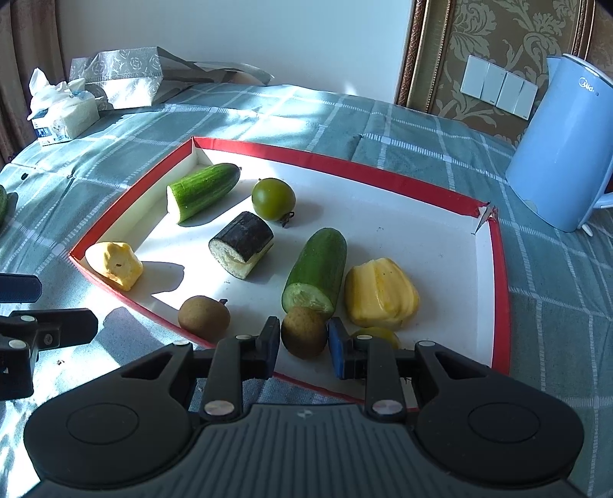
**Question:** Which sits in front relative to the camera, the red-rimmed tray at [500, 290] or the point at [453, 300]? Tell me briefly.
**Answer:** The red-rimmed tray at [500, 290] is closer to the camera.

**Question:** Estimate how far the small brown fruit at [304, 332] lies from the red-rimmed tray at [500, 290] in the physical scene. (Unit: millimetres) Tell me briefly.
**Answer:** Straight line: 148 mm.

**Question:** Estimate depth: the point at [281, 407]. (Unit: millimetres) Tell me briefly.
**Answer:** Somewhere near 57 mm.

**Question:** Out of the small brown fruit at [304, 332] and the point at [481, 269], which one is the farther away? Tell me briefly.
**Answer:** The point at [481, 269] is further.

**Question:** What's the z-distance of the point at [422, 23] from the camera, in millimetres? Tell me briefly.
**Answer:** About 374 mm from the camera.

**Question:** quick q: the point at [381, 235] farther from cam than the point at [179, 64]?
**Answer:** No.

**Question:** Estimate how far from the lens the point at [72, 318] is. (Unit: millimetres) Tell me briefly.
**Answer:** 99 mm.

